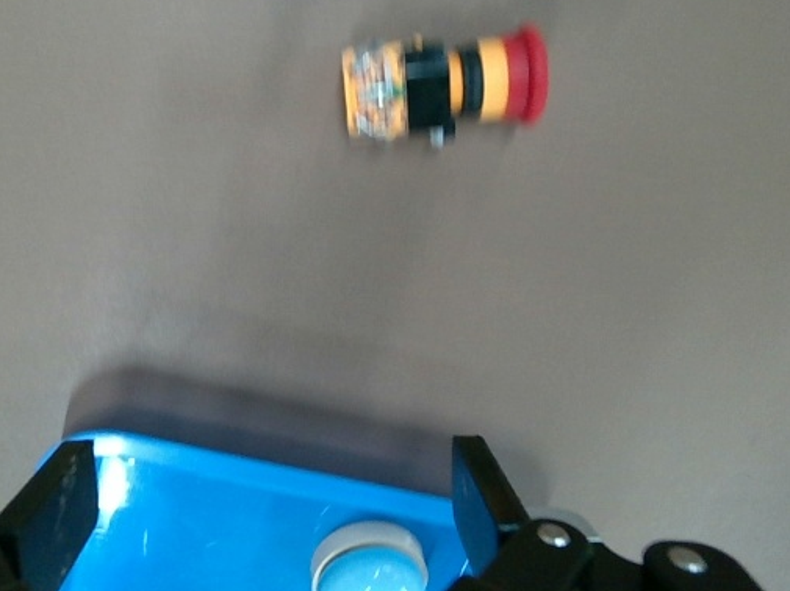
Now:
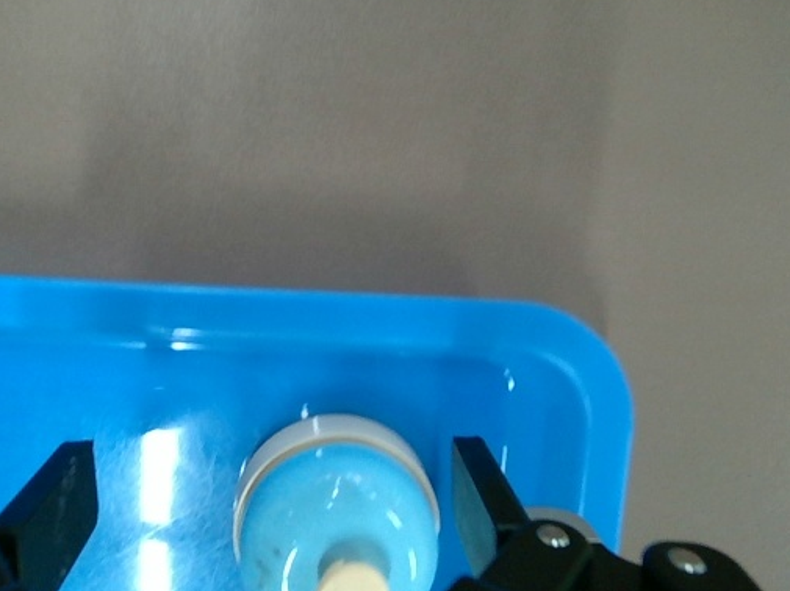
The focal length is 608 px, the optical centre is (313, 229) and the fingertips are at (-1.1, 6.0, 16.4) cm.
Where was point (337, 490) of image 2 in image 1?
[376, 573]
